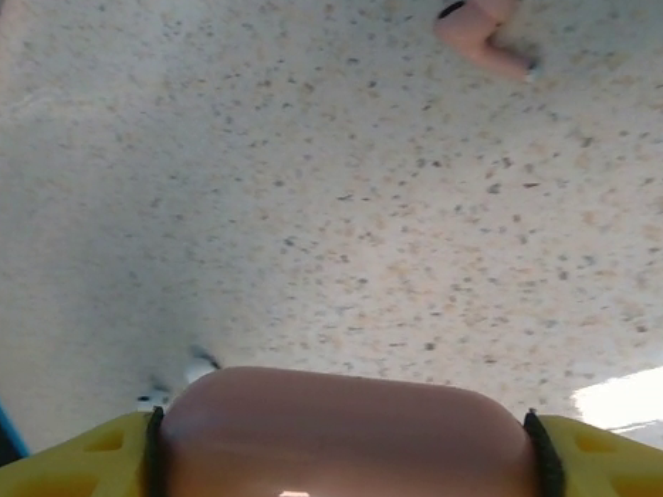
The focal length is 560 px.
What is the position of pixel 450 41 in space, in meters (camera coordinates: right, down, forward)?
(0.034, -0.059, 0.156)

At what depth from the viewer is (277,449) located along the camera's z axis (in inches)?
3.04

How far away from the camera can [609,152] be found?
152 millimetres

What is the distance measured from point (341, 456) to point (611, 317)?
0.12 m

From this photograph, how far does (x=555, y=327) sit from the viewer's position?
18.1 cm

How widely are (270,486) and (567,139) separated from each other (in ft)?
0.42

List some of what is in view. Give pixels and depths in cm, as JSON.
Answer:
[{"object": "pink charging case", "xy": [342, 466], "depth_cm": 7.6}]

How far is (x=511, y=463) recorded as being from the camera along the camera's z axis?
7.6cm

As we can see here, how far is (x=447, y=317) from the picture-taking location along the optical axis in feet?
0.68

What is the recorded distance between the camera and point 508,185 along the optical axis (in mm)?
173

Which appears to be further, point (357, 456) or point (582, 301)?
point (582, 301)

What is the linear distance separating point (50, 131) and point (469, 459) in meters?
0.33

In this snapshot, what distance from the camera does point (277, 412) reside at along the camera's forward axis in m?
0.08

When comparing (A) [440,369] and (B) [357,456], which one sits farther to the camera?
(A) [440,369]

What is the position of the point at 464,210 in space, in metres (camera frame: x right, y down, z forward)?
(0.045, -0.013, 0.185)

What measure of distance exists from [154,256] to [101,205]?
4.8 centimetres

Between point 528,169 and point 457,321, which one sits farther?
point 457,321

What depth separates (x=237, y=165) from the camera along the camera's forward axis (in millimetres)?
244
